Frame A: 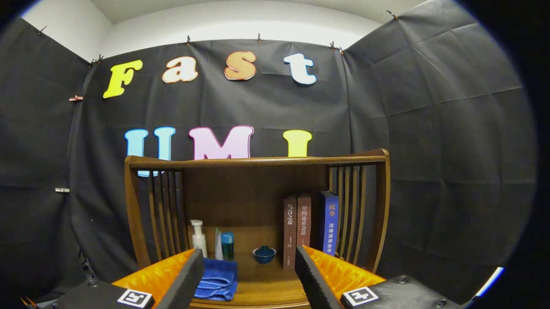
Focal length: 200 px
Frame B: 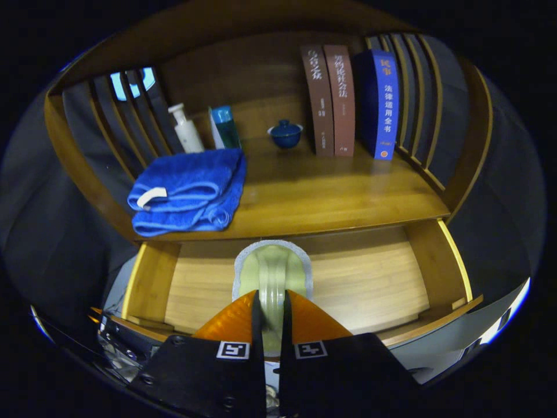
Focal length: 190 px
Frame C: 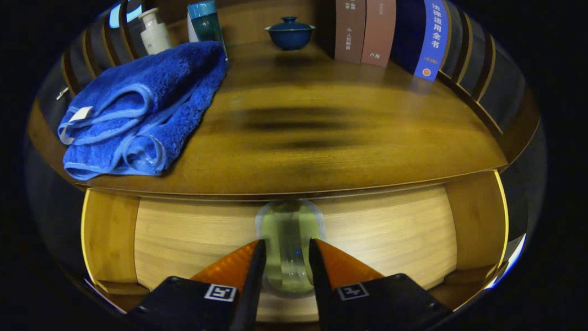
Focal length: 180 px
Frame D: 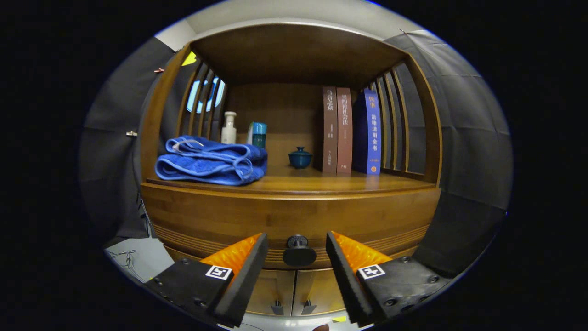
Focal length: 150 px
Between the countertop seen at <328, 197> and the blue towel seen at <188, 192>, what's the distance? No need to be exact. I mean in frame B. The distance of the countertop seen at <328, 197> from the blue towel seen at <188, 192> is about 20 cm.
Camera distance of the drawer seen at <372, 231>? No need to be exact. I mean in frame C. The camera sees the drawer seen at <372, 231> at a depth of 18 cm.
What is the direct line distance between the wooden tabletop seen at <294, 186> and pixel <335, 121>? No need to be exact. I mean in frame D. The segment joining the wooden tabletop seen at <294, 186> and pixel <335, 121> has a length of 25 cm.
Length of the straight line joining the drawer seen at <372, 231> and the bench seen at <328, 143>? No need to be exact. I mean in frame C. The 3D distance between the drawer seen at <372, 231> and the bench seen at <328, 143> comes to 14 cm.
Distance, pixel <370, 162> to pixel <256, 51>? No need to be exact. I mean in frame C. Going straight from pixel <370, 162> to pixel <256, 51> covers 26 cm.
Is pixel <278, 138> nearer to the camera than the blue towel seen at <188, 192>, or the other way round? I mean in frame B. From the camera's viewpoint, the closer of the blue towel seen at <188, 192> and pixel <278, 138> is the blue towel seen at <188, 192>.
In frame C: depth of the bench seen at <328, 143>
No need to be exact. The range from the camera to the bench seen at <328, 143> is 12 cm.
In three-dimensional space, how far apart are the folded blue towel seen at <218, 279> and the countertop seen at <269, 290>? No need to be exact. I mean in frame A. Measured in 3D, the distance from the folded blue towel seen at <218, 279> to the countertop seen at <269, 290> is 14 cm.
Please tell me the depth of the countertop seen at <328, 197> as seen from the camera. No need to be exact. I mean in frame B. The estimated depth of the countertop seen at <328, 197> from the camera is 27 cm.
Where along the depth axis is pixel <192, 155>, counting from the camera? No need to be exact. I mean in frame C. The range from the camera to pixel <192, 155> is 11 cm.
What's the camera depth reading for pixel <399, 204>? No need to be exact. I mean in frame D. Seen from the camera, pixel <399, 204> lies at a depth of 18 cm.
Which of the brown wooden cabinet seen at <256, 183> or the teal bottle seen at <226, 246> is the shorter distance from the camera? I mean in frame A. Checking the brown wooden cabinet seen at <256, 183> against the teal bottle seen at <226, 246>, the one with less depth is the teal bottle.
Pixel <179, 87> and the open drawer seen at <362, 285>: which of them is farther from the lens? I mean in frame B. For pixel <179, 87> versus the open drawer seen at <362, 285>, the deeper object is pixel <179, 87>.
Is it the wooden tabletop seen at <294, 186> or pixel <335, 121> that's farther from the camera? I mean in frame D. Of the wooden tabletop seen at <294, 186> and pixel <335, 121>, the one sitting further away is pixel <335, 121>.
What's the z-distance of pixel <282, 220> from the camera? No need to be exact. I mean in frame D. The distance from the camera to pixel <282, 220> is 17 cm.
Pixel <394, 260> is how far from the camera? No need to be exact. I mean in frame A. The distance from the camera to pixel <394, 260> is 76 cm.
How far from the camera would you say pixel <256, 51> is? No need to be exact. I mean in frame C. Looking through the camera, pixel <256, 51> is about 23 cm away.
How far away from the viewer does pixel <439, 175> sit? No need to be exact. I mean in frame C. Seen from the camera, pixel <439, 175> lies at a depth of 10 cm.
